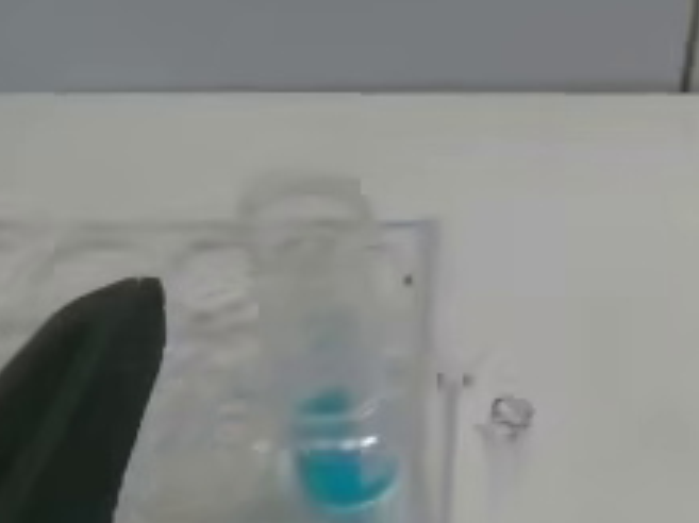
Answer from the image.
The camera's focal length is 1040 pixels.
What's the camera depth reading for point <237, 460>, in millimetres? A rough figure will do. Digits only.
331

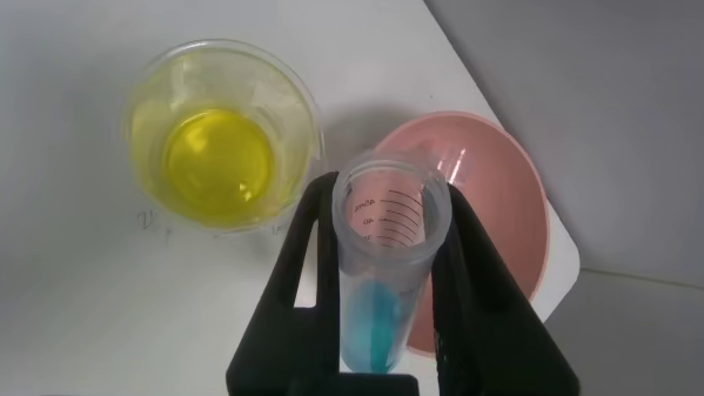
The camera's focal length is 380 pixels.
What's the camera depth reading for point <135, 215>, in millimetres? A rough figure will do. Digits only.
233

